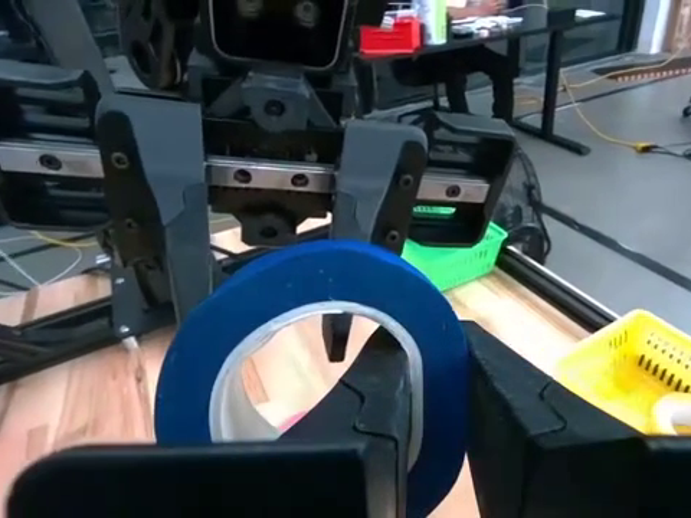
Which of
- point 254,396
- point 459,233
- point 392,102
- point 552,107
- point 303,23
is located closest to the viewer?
point 303,23

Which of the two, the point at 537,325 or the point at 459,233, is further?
the point at 537,325

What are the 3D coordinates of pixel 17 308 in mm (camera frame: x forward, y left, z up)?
(628, 413, -63)

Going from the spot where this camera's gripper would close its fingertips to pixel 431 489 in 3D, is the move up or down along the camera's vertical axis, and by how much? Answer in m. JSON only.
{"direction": "down", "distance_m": 0.025}

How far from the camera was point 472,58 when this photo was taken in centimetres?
278.2

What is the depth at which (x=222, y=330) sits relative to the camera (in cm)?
8.3

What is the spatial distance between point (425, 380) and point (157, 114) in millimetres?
112

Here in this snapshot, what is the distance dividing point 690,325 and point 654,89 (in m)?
3.175

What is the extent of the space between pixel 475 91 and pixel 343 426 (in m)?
4.245

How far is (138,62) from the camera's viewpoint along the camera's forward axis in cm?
26.6

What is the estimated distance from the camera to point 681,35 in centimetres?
450.0

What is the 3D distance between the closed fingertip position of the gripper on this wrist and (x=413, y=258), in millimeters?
428

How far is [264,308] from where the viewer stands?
0.082 meters

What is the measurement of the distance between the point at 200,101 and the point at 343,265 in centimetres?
11.3

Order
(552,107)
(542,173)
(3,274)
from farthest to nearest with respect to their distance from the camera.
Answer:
(552,107) → (542,173) → (3,274)

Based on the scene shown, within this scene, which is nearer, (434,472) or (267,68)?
(434,472)

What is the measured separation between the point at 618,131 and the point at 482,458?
368.5cm

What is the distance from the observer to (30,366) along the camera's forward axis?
20.39 inches

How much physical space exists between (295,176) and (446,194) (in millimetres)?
60

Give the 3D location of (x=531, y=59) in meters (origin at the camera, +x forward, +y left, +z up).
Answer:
(4.207, -1.756, 1.880)

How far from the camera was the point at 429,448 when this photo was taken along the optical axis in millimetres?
85

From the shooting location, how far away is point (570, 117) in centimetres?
347.5

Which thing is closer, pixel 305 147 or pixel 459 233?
pixel 305 147

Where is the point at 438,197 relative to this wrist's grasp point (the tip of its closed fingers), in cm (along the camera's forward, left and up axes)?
(7.6, -1.6, 4.3)

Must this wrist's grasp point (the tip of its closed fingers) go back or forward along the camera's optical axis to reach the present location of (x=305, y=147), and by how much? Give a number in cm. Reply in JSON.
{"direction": "forward", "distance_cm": 6.7}

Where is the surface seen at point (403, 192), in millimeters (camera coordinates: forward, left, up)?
(164, -21, 24)

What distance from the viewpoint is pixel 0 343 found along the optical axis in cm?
49.4
